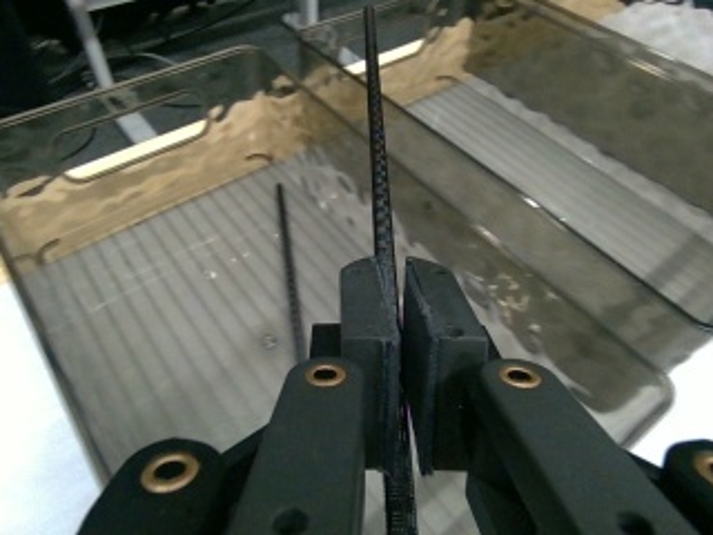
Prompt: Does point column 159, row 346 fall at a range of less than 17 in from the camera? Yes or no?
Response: Yes.

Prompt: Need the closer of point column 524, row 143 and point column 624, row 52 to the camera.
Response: point column 624, row 52

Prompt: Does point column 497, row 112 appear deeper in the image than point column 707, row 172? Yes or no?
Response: Yes.

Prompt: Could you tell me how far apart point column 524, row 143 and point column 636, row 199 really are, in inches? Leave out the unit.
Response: 3.3

